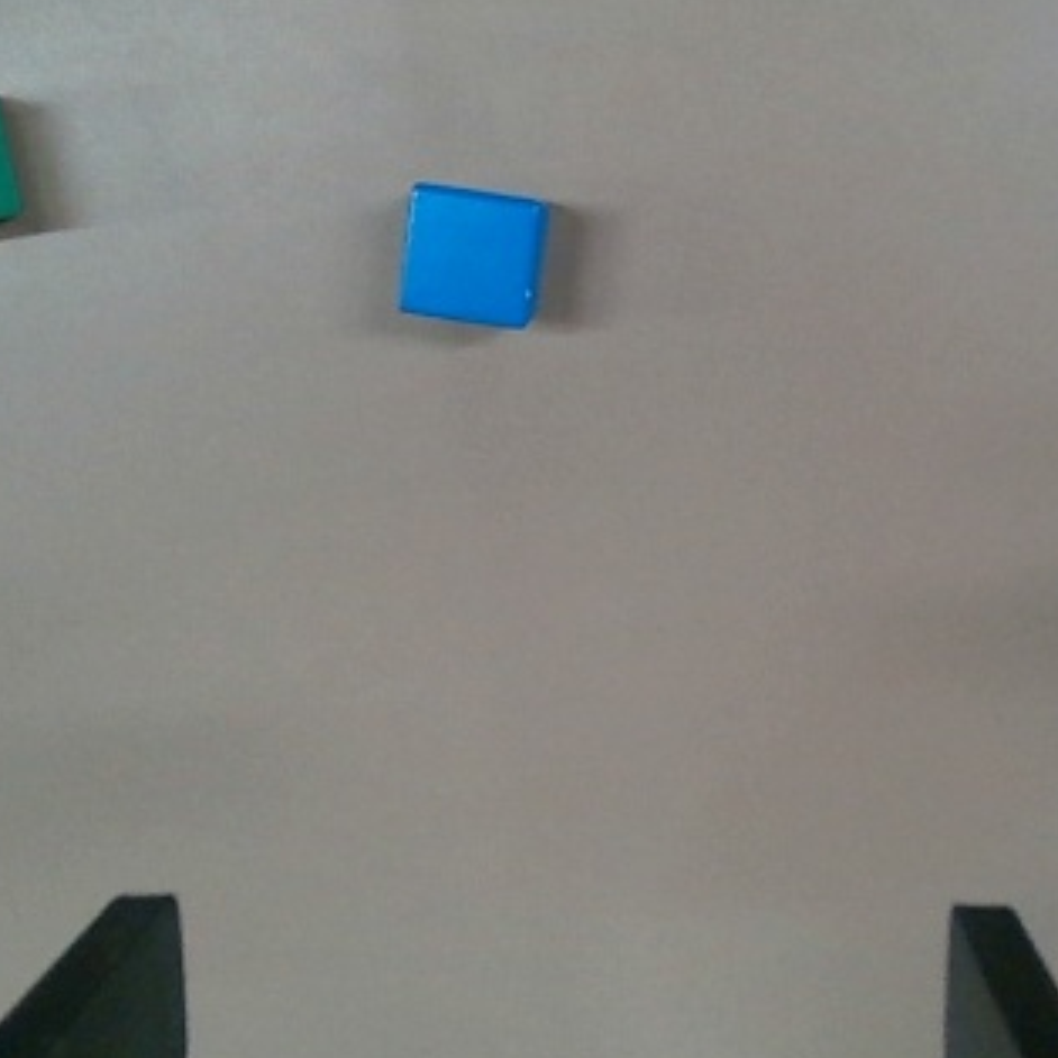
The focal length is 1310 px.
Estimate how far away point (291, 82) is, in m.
0.533
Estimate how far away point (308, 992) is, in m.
0.616
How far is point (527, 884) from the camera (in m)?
0.604
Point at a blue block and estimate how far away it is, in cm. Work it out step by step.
Pixel: (473, 254)
Opposite edges: (401, 247), (545, 266)
Size in the image = √((545 − 401)² + (266 − 247)²) = 145 px
Actual size ≈ 5.5 cm
Depth = focal length × actual size / size in the image = 1310 × 5.5 / 145 = 49.7 cm
